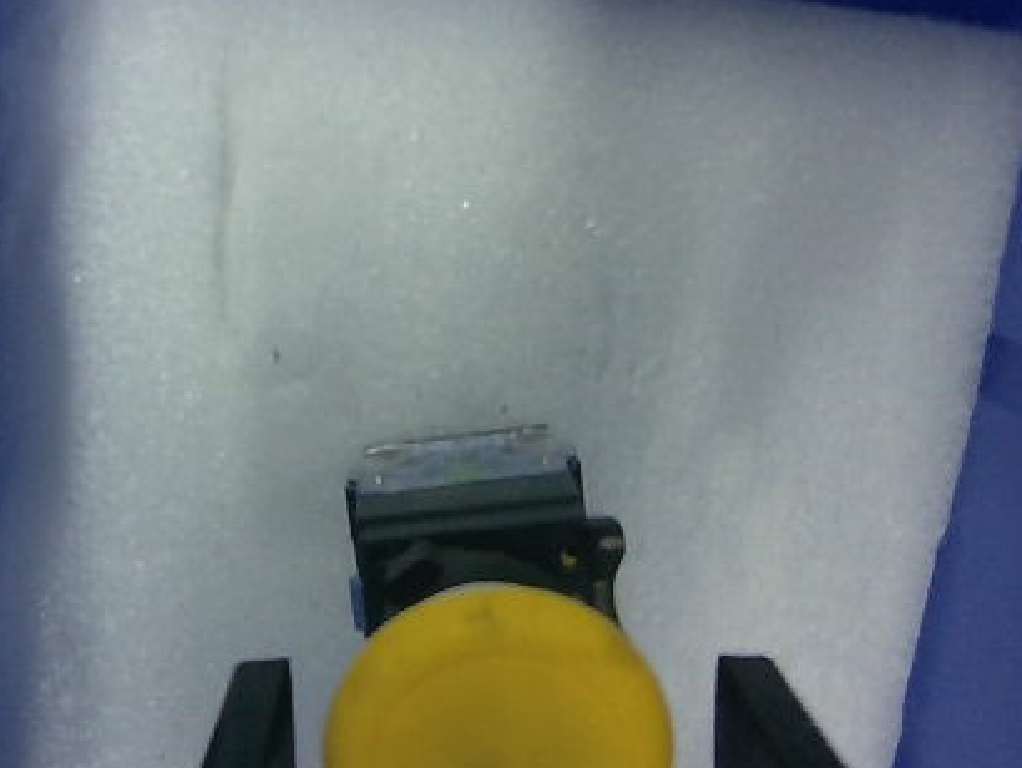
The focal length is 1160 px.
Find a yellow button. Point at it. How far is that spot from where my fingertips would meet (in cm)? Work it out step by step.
Where the fingertips would meet: at (500, 723), depth ≈ 16.0 cm
Yellow button: at (499, 741), depth ≈ 12.2 cm
Forward = object depth − fingertip depth = 12.2 − 16.0 = -3.8 cm
Right of the fingertips ≈ -0.3 cm
Down from the fingertips ≈ -1.2 cm
Total distance = √(forward² + right² + down²) = √((-3.8)² + (-0.3)² + (-1.2)²) = 4.0 cm
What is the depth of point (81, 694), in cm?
20.2
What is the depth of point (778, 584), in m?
0.203
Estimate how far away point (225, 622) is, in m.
0.201
